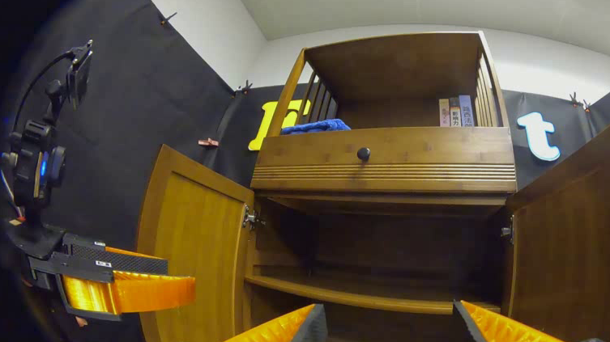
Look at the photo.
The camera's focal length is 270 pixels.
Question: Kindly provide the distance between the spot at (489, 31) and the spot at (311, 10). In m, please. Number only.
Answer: 1.652

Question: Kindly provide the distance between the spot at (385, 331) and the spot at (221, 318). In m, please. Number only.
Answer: 0.536

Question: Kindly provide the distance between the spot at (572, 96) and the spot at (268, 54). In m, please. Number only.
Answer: 2.527

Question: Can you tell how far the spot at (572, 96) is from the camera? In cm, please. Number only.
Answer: 77.3

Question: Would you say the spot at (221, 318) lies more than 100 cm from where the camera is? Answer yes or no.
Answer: No

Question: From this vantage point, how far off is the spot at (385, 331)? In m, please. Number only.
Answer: 0.662

